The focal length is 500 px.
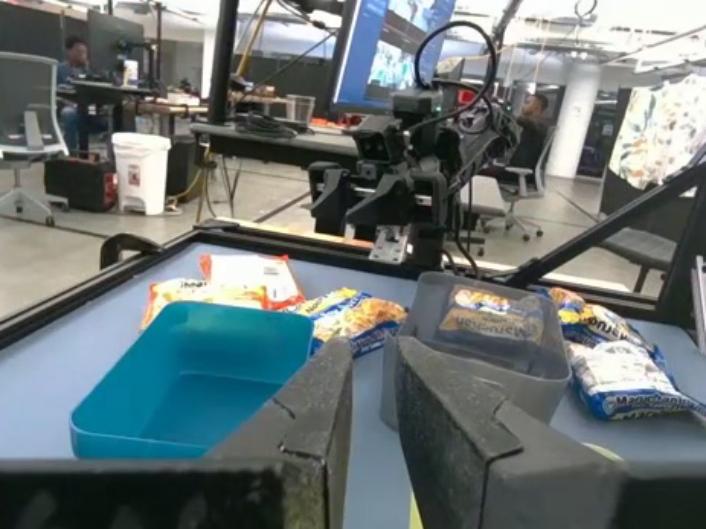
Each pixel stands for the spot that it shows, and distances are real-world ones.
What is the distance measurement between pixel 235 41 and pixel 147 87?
3522 mm

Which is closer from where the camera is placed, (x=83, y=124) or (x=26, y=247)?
(x=26, y=247)

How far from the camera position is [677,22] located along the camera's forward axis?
12.326 ft

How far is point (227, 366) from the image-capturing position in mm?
431

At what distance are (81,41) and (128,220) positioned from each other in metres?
1.499

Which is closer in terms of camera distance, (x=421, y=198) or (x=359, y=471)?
(x=359, y=471)

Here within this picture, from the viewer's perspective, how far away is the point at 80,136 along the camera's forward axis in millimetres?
3798

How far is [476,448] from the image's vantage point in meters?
0.063

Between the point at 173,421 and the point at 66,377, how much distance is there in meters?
0.110

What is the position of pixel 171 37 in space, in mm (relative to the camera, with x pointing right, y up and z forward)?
(-1692, 2117, 4526)

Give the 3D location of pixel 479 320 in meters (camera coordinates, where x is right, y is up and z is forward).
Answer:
(0.141, -0.063, 0.558)

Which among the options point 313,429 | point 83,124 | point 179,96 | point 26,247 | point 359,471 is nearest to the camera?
point 313,429

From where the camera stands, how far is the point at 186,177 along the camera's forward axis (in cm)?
426.1

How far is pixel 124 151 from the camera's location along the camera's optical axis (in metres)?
3.777

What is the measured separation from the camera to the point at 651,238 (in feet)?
6.969

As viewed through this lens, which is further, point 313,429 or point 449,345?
point 449,345

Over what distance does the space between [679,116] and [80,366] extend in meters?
3.793

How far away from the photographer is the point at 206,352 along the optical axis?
42.7cm

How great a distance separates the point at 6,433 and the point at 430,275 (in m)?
0.412

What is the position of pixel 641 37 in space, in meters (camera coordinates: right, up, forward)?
(2.188, 1.728, 3.858)

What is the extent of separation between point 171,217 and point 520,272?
144.96 inches

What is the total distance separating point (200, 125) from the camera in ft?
4.005

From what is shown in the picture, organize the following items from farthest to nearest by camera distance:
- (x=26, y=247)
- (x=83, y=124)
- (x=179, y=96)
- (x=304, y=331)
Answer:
(x=179, y=96)
(x=83, y=124)
(x=26, y=247)
(x=304, y=331)
